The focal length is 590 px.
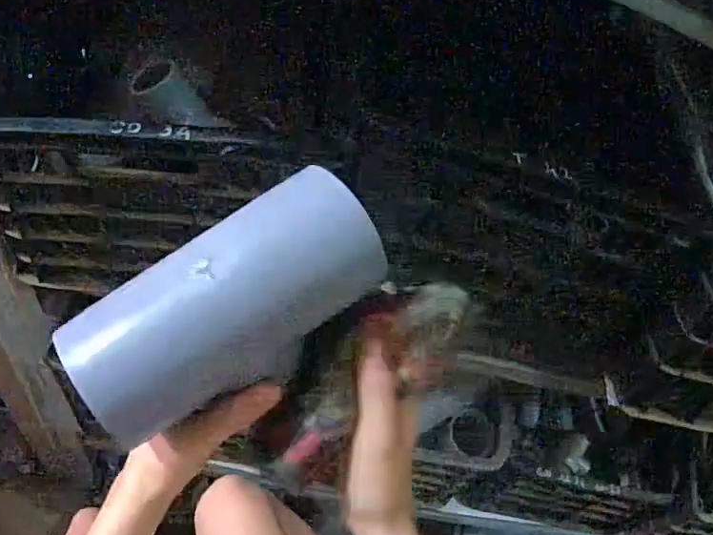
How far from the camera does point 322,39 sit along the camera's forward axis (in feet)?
1.545

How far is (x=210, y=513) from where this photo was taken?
55.7 centimetres

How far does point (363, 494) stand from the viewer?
11.28 inches

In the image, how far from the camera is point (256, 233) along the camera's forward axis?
0.822ft

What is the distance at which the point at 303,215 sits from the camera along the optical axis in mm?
257

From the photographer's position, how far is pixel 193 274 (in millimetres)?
239

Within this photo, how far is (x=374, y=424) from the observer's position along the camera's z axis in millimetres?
286
